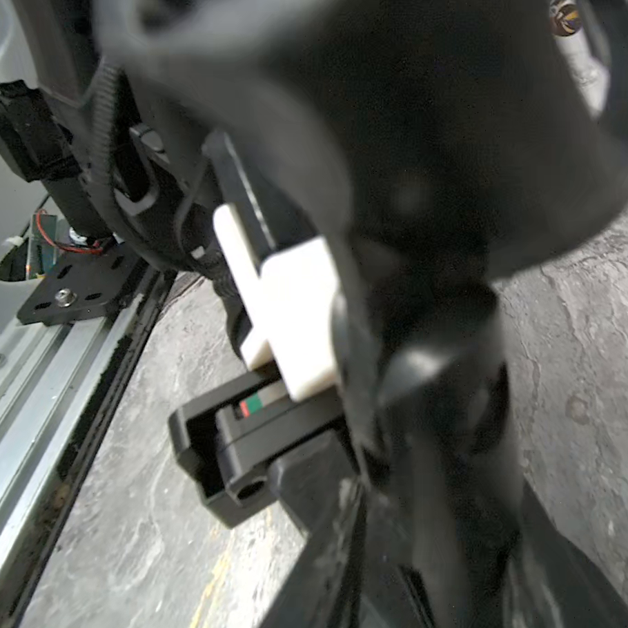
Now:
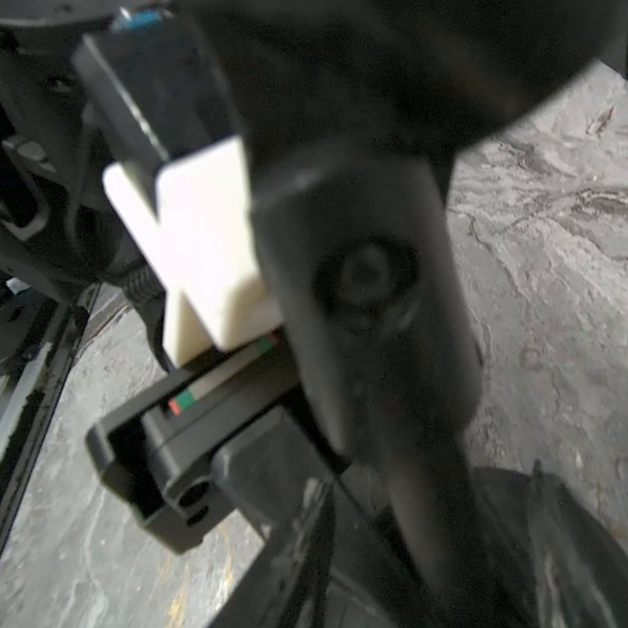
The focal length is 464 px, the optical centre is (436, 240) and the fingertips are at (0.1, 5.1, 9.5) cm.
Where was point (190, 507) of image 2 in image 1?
[245, 499]
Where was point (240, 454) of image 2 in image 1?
[293, 468]
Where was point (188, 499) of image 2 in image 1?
[244, 493]
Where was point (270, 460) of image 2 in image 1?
[317, 479]
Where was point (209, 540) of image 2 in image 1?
[254, 518]
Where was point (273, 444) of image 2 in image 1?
[321, 465]
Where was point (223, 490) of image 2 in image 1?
[275, 495]
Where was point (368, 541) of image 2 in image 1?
[393, 575]
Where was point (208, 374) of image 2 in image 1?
[275, 384]
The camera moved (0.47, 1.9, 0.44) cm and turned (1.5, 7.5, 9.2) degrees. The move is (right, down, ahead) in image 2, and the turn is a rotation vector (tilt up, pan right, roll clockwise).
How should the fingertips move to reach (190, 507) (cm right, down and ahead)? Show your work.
Same point in image 1: (245, 499)
Lens distortion: small
Corrected for the turn = (245, 499) rotated by (-1.5, -7.5, -9.2) degrees = (216, 566)
Shift in y = 566 − 507 = 59 px
Pixels from centre = 566 − 240 = 326 px
Depth = (focal length × move down − pixels from centre × move ahead) ÷ shift = (464 × 1.9 − 326 × 0.44) ÷ 59 = (881.6 − 143.44) ÷ 59 = 738.16 ÷ 59 = 12.5 cm
Right of the camera ≈ -6.6 cm
Down from the camera ≈ 6.7 cm
From the fingertips = (right, down, depth) − fingertips = (-6.6, 6.7, 12.5) − (0.1, 5.1, 9.5) = (-6.7, 1.6, 3.0) cm
Would the fingertips close on that exact spot? no
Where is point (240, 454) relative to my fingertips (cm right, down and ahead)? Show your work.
Same point in image 1: (293, 468)
Lens distortion: small
Corrected for the turn = (293, 468) rotated by (-1.5, -7.5, -9.2) degrees = (264, 521)
Shift in y = 521 − 454 = 67 px
Pixels from centre = 521 − 240 = 281 px
Depth = (focal length × move down − pixels from centre × move ahead) ÷ shift = (464 × 1.9 − 281 × 0.44) ÷ 67 = (881.6 − 123.64) ÷ 67 = 757.96 ÷ 67 = 11.3 cm
Right of the camera ≈ -4.8 cm
Down from the camera ≈ 4.9 cm
From the fingertips = (right, down, depth) − fingertips = (-4.8, 4.9, 11.3) − (0.1, 5.1, 9.5) = (-4.9, -0.2, 1.8) cm
Would the fingertips close on that exact spot? no
